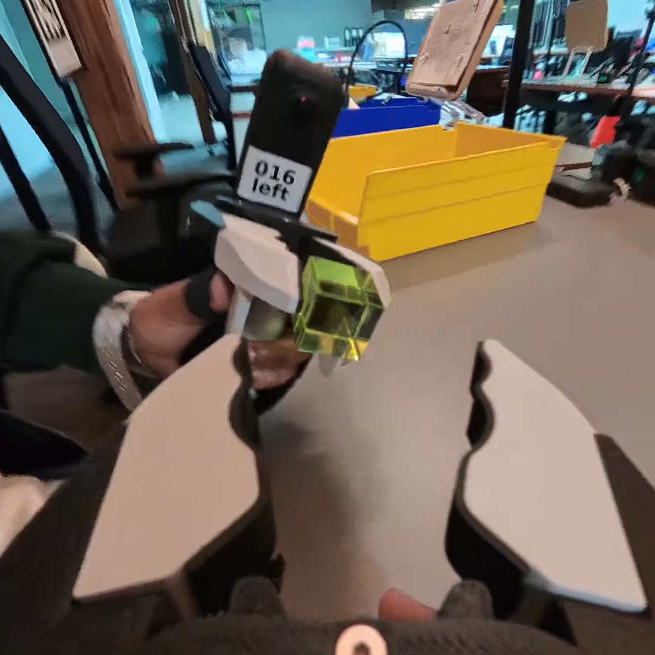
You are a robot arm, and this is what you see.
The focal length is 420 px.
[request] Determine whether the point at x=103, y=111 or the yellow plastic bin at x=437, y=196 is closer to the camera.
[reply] That would be the yellow plastic bin at x=437, y=196.
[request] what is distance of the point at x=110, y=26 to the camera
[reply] That's 156.3 cm.
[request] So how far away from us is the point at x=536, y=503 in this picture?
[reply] Approximately 6.9 cm.
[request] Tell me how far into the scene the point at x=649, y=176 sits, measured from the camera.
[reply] The camera is 60.3 cm from the point at x=649, y=176.
